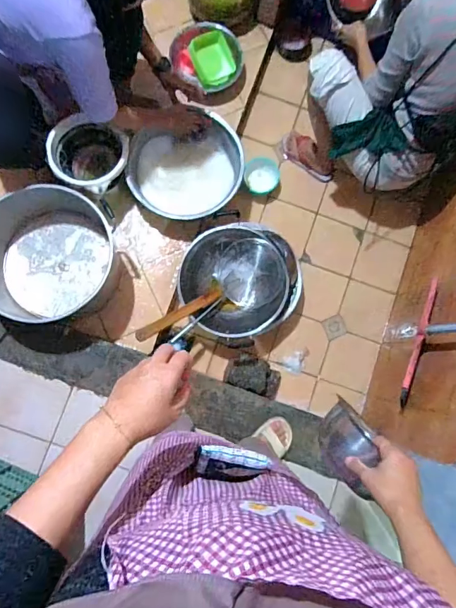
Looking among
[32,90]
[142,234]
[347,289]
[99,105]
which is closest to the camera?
[99,105]

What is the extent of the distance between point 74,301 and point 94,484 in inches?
41.86

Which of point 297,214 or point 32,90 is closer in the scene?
point 32,90

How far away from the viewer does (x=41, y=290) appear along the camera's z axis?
131.4 centimetres

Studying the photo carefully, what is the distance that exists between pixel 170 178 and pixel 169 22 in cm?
64.9

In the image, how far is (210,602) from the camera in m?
0.184

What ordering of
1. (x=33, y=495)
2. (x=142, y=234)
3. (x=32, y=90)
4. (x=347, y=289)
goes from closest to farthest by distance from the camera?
(x=33, y=495), (x=32, y=90), (x=142, y=234), (x=347, y=289)

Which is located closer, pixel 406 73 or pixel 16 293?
pixel 406 73

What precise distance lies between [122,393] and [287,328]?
1.169 m

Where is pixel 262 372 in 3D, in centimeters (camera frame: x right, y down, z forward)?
(12.5, 24.6, 144.7)

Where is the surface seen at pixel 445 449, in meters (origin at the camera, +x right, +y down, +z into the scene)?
(0.534, 0.357, 0.992)

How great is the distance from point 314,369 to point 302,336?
13.2 cm

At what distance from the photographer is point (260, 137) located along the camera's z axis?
186.9cm

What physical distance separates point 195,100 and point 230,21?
364 mm

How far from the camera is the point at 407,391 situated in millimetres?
1186

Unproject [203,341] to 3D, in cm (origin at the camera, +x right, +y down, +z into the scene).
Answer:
(-9.1, 14.1, 150.8)

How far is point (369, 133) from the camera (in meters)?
1.290

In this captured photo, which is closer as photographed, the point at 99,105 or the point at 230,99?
the point at 99,105

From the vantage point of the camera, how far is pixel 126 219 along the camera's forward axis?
143.2 centimetres

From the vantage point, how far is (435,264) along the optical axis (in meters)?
1.400

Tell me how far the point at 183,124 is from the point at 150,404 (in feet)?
4.256

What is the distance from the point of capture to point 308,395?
4.979 feet

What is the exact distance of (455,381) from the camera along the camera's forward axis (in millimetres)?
1053
